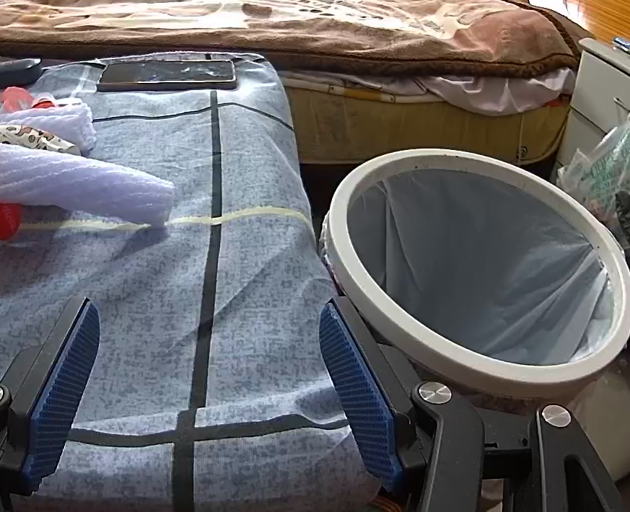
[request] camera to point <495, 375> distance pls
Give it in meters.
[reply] Its depth is about 0.205 meters.
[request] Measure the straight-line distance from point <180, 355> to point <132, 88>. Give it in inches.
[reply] Somewhere around 13.8 inches.
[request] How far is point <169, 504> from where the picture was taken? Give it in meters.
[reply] Close to 0.127 meters.
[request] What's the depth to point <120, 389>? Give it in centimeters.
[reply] The depth is 17.6 centimeters.
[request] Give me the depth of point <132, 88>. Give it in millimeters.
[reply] I'd estimate 427 millimeters.
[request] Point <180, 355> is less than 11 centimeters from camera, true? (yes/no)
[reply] no
